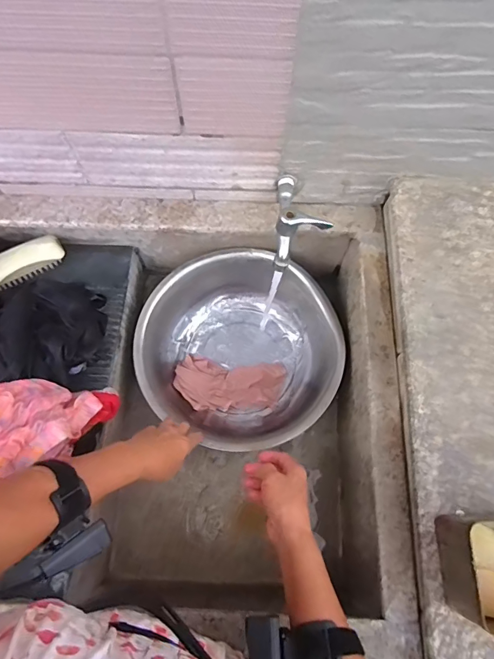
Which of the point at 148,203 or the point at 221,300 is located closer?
the point at 148,203

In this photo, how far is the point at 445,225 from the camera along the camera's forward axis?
22.21 inches

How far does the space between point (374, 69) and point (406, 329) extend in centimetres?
28.4

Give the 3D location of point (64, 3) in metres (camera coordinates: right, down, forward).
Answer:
(-0.171, -0.303, 0.401)

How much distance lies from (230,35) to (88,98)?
0.188 metres

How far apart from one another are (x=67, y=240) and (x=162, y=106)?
33.4cm

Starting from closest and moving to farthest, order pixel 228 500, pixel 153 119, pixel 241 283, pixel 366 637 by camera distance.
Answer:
pixel 366 637 < pixel 153 119 < pixel 228 500 < pixel 241 283

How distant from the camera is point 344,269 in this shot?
75.4cm

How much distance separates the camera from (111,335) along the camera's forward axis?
0.652m

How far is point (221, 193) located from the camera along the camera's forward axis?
2.059 feet

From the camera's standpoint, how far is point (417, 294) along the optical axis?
0.530 m

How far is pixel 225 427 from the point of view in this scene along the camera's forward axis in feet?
2.369

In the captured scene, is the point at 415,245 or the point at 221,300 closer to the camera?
the point at 415,245

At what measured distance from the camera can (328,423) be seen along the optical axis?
2.391 ft

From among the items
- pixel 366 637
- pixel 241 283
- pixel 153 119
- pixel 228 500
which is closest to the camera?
pixel 366 637

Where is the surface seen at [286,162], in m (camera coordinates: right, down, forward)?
(0.052, -0.222, 0.567)

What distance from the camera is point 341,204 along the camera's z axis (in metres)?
0.641

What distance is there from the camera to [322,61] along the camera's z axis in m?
0.436

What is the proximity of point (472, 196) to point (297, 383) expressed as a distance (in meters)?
0.389

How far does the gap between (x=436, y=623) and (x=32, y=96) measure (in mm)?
726

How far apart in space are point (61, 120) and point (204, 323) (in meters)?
0.388

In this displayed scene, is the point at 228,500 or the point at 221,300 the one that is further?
the point at 221,300

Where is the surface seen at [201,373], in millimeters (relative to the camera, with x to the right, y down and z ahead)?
(-81, 79, 724)
